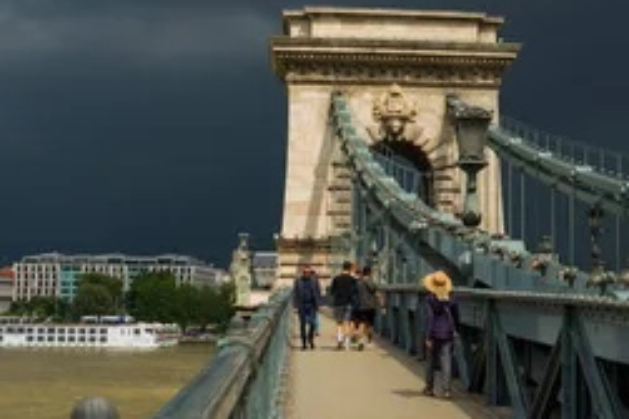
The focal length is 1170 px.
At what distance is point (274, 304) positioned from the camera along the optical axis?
10524mm

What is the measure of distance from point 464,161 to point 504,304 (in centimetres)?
357

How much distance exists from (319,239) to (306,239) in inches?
14.0

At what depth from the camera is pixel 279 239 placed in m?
31.4

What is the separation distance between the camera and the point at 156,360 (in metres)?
62.8

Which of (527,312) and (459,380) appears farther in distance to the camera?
(459,380)

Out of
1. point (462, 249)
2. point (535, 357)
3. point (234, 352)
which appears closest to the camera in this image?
point (234, 352)

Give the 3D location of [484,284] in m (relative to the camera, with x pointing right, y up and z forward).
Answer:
(2.00, -0.88, 13.59)

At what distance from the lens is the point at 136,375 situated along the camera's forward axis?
46306mm

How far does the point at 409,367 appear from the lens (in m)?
13.7

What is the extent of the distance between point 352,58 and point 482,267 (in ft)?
66.4

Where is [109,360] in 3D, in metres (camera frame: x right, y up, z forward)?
(-11.31, -8.32, 65.05)

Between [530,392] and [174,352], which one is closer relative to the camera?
[530,392]

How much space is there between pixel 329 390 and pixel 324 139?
2214 centimetres

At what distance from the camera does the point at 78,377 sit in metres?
45.8

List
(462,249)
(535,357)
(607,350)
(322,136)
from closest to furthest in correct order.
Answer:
(607,350) → (535,357) → (462,249) → (322,136)

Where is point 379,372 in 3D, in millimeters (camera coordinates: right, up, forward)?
(726, -1812, 12923)

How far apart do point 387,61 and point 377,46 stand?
0.53m

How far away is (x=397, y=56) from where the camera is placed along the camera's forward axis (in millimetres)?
32947

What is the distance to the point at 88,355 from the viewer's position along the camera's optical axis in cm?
7237

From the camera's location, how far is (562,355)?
7.35 meters

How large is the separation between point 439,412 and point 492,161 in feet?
83.1
